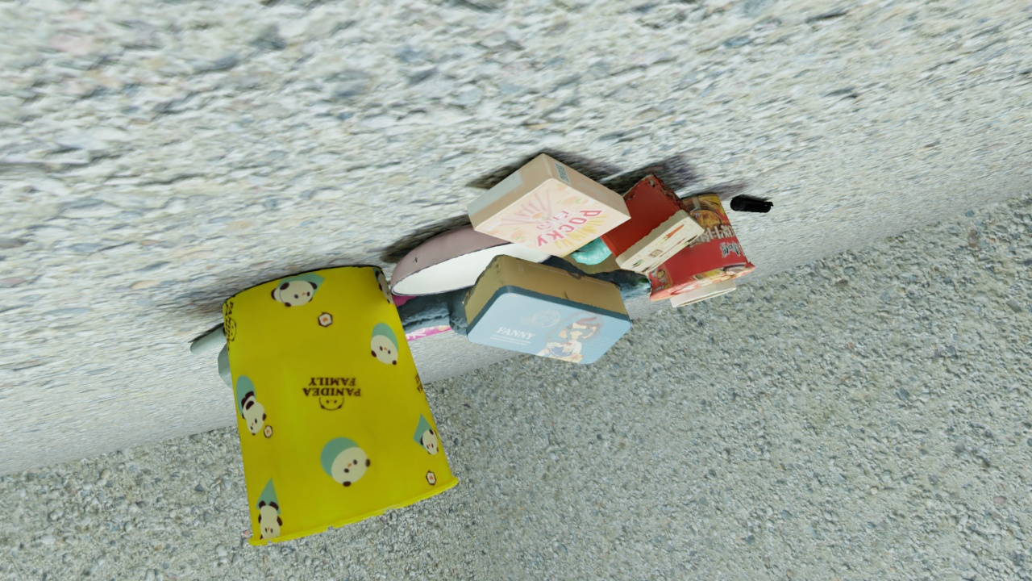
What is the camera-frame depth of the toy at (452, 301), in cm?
92.7
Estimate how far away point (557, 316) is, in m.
0.75
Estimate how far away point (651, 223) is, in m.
0.77
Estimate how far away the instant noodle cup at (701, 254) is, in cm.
96.4
